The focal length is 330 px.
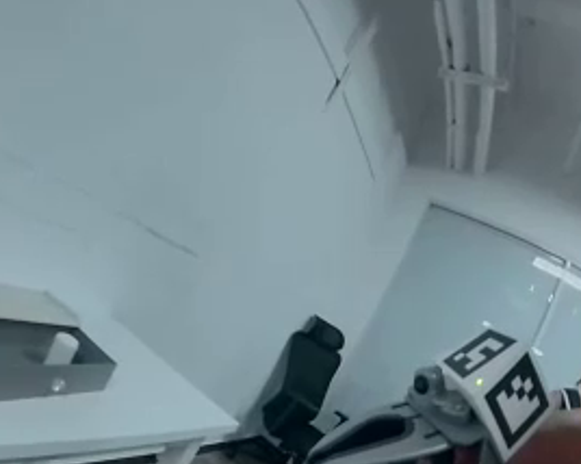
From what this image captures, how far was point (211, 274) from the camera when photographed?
4.234ft

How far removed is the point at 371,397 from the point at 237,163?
6.343 ft

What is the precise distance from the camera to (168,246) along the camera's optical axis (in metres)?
1.068

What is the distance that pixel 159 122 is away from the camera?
36.99 inches

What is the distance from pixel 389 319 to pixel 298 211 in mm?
1286

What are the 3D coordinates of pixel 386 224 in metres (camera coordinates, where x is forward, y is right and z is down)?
(2.797, 0.773, -0.078)

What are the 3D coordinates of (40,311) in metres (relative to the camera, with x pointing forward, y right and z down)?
(0.429, -0.410, 0.105)

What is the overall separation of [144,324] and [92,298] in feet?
0.834

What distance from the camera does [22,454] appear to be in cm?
20.8

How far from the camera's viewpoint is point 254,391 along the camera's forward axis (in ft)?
6.464

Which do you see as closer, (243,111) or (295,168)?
(243,111)

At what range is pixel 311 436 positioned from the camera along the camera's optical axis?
1.913 meters

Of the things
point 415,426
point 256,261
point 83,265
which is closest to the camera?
point 415,426

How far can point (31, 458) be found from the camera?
0.709 ft

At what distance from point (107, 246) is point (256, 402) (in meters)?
1.669

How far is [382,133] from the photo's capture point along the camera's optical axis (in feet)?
7.506

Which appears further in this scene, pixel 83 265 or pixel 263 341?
pixel 263 341
